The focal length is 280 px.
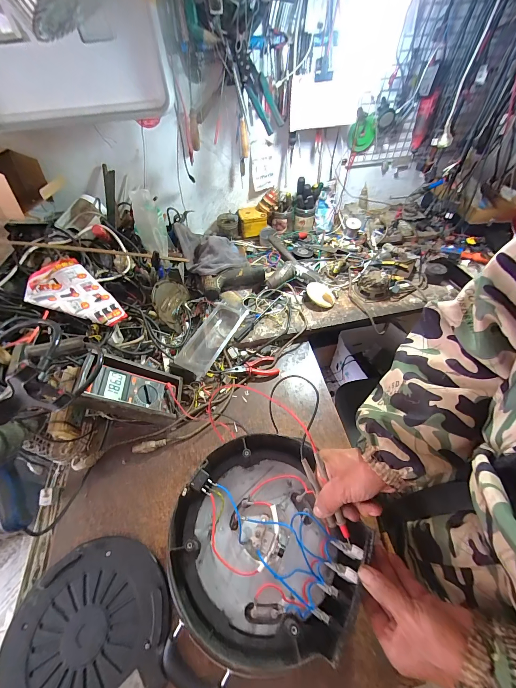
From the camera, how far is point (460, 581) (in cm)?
33.1

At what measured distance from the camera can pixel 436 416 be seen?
1.001ft

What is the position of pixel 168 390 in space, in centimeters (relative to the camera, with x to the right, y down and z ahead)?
(-20.2, 10.5, 63.2)

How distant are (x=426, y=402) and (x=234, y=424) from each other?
422 millimetres

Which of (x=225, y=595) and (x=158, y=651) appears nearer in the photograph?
(x=225, y=595)

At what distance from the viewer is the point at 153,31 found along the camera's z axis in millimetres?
627

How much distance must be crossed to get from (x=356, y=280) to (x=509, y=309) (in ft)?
2.096

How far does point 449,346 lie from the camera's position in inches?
13.41

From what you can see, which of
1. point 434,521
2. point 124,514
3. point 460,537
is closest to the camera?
point 460,537

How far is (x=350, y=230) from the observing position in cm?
99.8

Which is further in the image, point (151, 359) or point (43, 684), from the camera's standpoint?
point (151, 359)

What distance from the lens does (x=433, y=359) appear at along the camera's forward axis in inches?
13.65

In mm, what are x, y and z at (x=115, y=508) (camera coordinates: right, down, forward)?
(-270, 312, 532)

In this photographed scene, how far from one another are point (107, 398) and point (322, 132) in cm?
94.6

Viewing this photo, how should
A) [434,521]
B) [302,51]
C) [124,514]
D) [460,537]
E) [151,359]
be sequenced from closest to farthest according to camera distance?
[460,537], [434,521], [124,514], [151,359], [302,51]

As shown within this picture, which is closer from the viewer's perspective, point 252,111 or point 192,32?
point 192,32

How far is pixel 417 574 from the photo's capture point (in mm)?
419

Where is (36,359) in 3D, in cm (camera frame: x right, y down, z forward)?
(-37.8, 2.6, 48.0)

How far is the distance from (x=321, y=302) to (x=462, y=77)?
71.8cm

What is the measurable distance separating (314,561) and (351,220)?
98.4cm

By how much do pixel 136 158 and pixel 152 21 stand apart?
320 millimetres

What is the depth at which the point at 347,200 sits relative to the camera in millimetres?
1081

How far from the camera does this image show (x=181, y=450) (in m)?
0.603
